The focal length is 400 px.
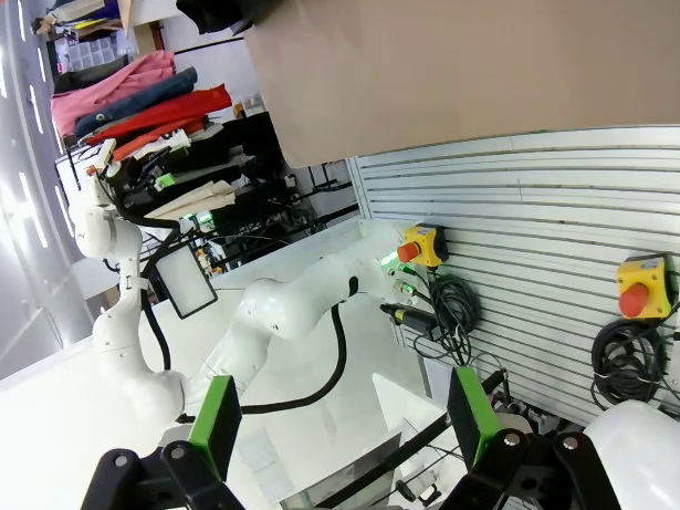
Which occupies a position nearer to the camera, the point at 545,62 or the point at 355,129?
the point at 545,62

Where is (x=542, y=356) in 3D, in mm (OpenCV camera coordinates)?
(414, 206, 732)

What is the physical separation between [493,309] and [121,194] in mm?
834

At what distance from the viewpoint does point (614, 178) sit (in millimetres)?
479

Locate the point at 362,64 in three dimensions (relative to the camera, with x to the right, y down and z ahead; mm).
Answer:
(38, -326, 638)

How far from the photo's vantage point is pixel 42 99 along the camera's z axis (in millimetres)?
4058

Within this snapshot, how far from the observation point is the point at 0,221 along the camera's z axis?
2477 millimetres

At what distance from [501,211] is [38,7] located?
5755mm

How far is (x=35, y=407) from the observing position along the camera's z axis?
3.606ft

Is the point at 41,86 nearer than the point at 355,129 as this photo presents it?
No

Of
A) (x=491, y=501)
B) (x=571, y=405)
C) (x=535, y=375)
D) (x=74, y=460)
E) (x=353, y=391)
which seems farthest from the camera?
(x=353, y=391)

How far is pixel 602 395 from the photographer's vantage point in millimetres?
577

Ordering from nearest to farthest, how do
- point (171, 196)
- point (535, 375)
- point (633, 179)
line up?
point (633, 179), point (535, 375), point (171, 196)

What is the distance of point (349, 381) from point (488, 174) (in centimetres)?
167.4

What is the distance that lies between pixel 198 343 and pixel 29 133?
4.200 meters

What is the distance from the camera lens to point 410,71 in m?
0.555

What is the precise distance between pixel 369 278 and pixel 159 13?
3761mm

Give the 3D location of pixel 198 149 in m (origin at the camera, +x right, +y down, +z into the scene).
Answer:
(-0.724, -0.541, 1.929)

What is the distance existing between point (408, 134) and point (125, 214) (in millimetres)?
604

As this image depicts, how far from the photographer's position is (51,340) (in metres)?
2.762

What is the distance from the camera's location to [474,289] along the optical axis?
0.842 metres

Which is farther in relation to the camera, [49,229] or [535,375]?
[49,229]

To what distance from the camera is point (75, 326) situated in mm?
3386
